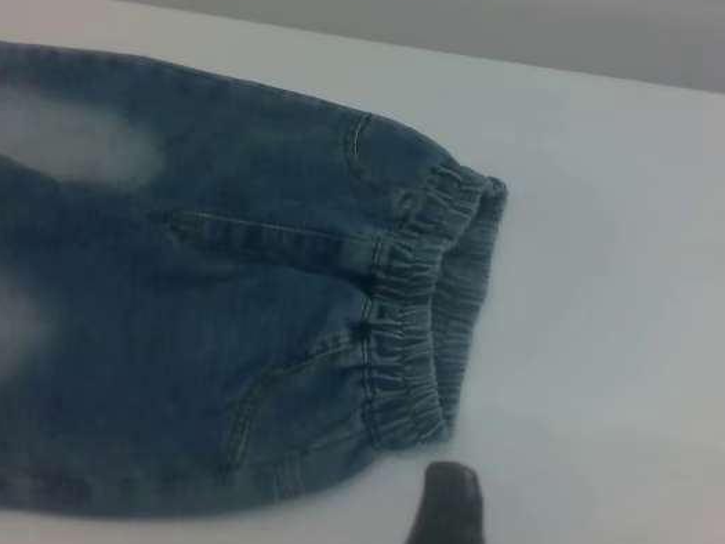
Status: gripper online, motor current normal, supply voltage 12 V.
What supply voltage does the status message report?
The reported supply voltage is 12 V.
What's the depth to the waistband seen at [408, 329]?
~50.4 cm
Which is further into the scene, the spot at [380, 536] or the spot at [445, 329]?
The spot at [445, 329]
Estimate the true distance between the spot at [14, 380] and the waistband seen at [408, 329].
~22.5 cm
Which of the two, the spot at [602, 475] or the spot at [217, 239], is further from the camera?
The spot at [217, 239]
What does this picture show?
A pair of blue denim trousers with a gathered elastic waist lies on a white surface, with a dark gripper tip at the bottom edge.
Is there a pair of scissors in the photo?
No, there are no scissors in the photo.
